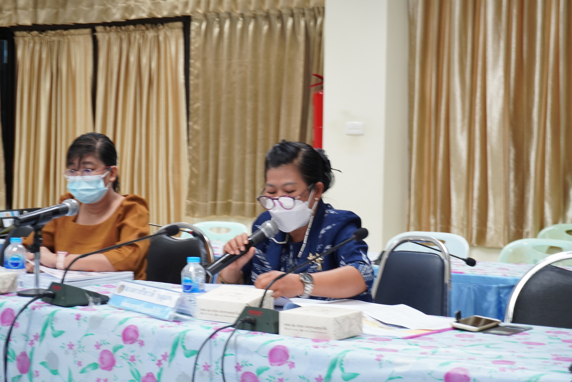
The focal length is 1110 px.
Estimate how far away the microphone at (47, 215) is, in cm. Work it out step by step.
Edges: (15, 226), (79, 204)
True size across the view: about 18.4 cm
Apparent size = sqrt((79 - 15)^2 + (226 - 204)^2) = 68 px
Distance = focal length * true size / apparent size = 1110 * 18.4 / 68 = 300.4 cm
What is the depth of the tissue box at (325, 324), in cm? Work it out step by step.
Edges: (279, 319), (362, 325)
True size across the view: about 19.2 cm
Apparent size = sqrt((362 - 279)^2 + (325 - 319)^2) = 83 px
Distance = focal length * true size / apparent size = 1110 * 19.2 / 83 = 256.8 cm
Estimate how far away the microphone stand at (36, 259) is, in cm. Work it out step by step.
Edges: (32, 225), (32, 296)
True size across the view: about 19.5 cm
Apparent size = 296 - 225 = 71 px
Distance = focal length * true size / apparent size = 1110 * 19.5 / 71 = 304.9 cm
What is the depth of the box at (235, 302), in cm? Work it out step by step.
Edges: (196, 303), (273, 303)
True size across the view: about 18.3 cm
Apparent size = 273 - 196 = 77 px
Distance = focal length * true size / apparent size = 1110 * 18.3 / 77 = 263.8 cm
